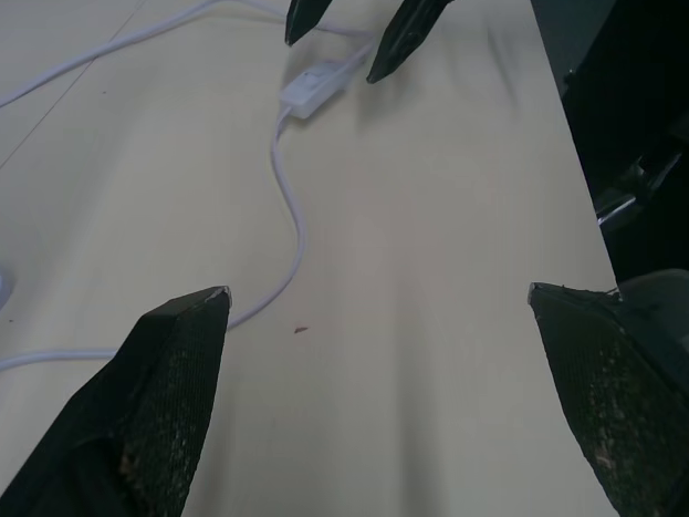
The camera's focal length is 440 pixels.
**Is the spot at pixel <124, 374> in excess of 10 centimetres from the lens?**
nope

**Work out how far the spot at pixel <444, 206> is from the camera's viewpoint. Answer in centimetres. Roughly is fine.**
It's about 26 centimetres away.

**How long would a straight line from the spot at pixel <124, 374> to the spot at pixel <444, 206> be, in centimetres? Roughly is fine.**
Around 23 centimetres.

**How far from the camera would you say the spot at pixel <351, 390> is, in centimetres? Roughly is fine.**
20 centimetres from the camera.

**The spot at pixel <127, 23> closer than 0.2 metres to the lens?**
nope

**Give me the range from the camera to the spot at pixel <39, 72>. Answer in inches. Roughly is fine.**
Looks like 14 inches.

